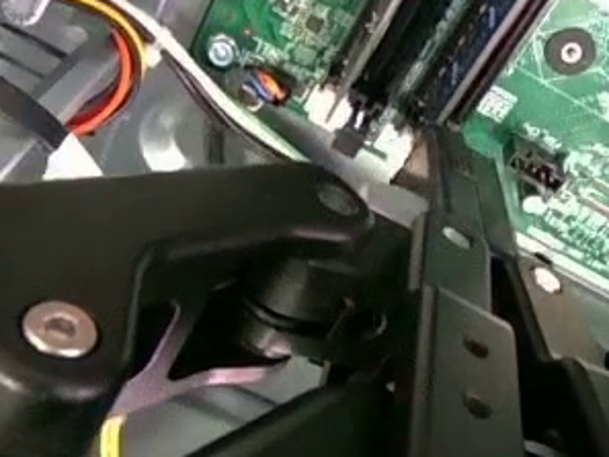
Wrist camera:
I'm trying to tell which is farther from the camera, the point at (476, 128) or the point at (3, 259). Tell me briefly. Looks like the point at (476, 128).
The point at (210, 261) — depth (centimeters)? Tell me briefly. 10.0 cm or so.
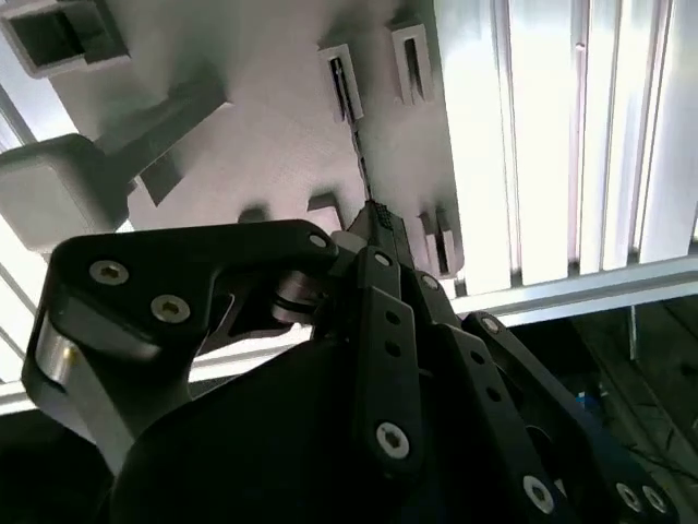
I'm trying to tell which is farther from the camera, the point at (265, 326) or the point at (188, 277). Tell me briefly. Looks like the point at (265, 326).
The point at (314, 215) — depth (centimeters)? Tell me briefly. 26.0 cm or so.
